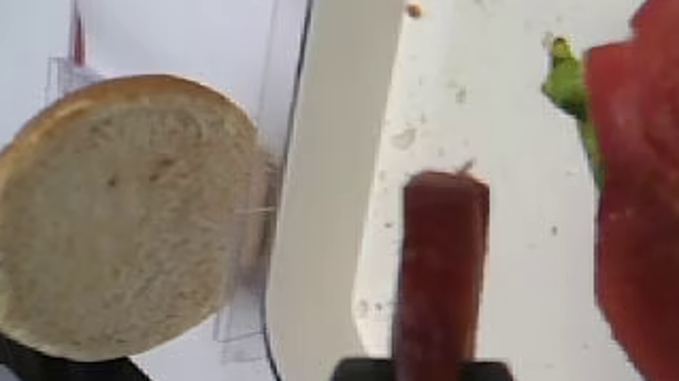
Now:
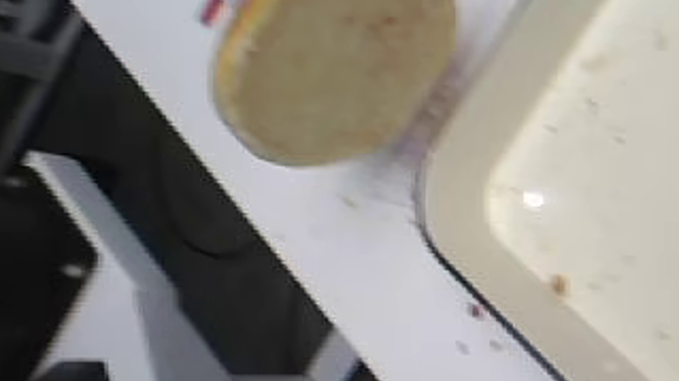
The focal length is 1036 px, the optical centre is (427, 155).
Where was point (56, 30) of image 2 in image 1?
hidden
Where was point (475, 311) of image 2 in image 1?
out of view
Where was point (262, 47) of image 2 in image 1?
[15, 256]
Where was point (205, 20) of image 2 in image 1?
hidden
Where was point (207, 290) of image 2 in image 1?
hidden
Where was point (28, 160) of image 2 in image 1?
out of view
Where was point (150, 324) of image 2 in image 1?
out of view
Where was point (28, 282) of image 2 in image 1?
out of view
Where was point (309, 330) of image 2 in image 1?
out of view
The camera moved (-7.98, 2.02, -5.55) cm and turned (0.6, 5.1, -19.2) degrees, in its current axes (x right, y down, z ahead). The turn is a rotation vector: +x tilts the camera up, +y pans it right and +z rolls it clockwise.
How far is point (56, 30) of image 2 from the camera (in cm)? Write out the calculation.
Match in image 1: hidden, so can't triangulate
Depth by eye ≈ 187.2 cm
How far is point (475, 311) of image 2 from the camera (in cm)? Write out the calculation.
Match in image 1: out of view, so can't triangulate
Depth by eye ≈ 33.8 cm
